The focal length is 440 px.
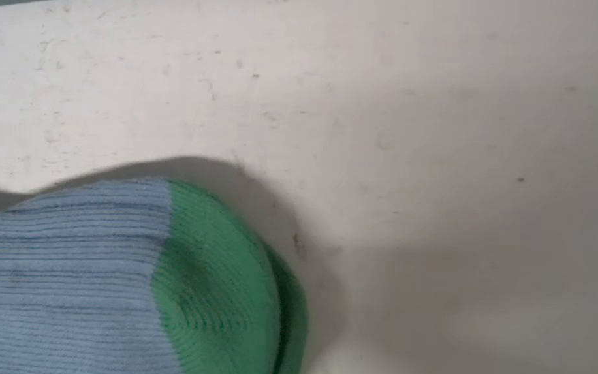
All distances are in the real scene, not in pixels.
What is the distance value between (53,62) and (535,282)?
0.167 m

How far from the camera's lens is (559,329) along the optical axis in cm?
12.3

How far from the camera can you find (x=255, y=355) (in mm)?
122

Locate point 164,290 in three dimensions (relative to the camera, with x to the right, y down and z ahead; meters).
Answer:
(-0.041, 0.030, 0.126)

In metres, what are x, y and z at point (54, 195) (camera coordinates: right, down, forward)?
(-0.085, 0.003, 0.140)

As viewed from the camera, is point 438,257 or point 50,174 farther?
point 50,174

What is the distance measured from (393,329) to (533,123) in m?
0.062

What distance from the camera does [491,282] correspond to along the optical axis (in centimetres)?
12.6

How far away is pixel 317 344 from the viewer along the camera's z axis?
133mm

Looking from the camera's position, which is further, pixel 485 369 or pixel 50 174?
pixel 50 174

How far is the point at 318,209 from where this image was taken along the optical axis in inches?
5.28

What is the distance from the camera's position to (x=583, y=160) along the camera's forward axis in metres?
0.124

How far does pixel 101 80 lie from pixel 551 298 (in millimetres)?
149

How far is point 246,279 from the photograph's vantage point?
12.5cm

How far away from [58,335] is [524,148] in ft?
0.495

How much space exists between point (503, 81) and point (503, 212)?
32mm

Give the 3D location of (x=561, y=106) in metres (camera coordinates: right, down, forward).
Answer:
(0.065, -0.018, 0.126)

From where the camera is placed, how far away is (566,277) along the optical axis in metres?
0.123

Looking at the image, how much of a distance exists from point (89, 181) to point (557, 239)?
0.142 metres

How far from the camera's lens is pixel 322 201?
5.28 inches

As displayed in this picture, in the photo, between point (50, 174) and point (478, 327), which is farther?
point (50, 174)
